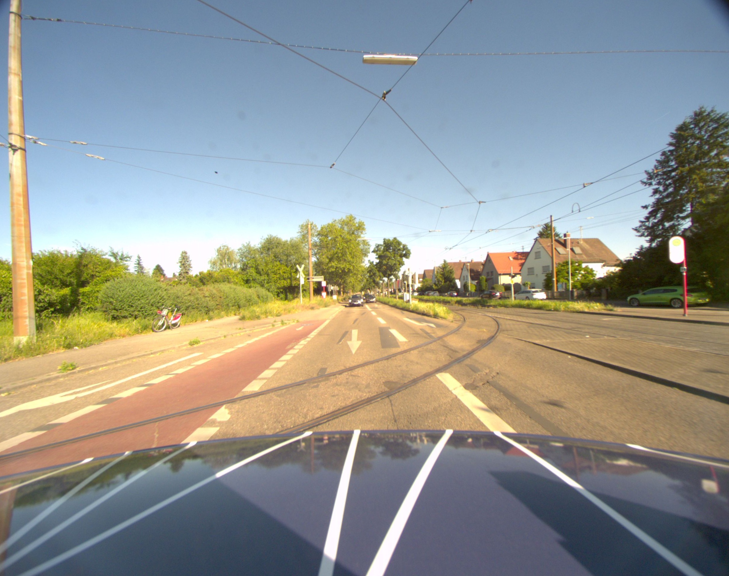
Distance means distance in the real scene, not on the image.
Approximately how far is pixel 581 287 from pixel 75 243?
48427mm

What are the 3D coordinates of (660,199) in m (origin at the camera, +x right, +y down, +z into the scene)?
(51.51, -15.45, 49.38)

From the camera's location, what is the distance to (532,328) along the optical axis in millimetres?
11199

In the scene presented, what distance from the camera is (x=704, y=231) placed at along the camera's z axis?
21189 mm

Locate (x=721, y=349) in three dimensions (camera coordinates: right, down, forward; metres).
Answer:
(8.87, 1.54, 7.01)

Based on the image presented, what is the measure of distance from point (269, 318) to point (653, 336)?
707 inches

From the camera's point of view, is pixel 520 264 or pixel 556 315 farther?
pixel 520 264

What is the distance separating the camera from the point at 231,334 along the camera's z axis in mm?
11758

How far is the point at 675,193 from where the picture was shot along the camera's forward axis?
145 feet

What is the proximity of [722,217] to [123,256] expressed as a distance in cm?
4235

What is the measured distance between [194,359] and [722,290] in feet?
102

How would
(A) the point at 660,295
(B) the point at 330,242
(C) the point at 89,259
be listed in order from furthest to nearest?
(B) the point at 330,242 > (A) the point at 660,295 > (C) the point at 89,259

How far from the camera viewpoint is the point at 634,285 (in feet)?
84.7

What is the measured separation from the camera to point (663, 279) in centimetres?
2205

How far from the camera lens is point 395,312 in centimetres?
2271

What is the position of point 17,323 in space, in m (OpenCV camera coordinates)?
(-11.13, 1.14, 8.40)

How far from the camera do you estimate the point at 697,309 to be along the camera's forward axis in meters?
17.3

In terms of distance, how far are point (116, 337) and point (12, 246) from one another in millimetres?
3760

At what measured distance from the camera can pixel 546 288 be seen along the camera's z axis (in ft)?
127

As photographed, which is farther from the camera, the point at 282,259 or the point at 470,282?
the point at 470,282

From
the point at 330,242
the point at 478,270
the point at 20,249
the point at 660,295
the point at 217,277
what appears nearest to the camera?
the point at 20,249

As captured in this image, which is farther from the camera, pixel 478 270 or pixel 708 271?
pixel 478 270

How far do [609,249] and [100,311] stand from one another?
64.0 meters
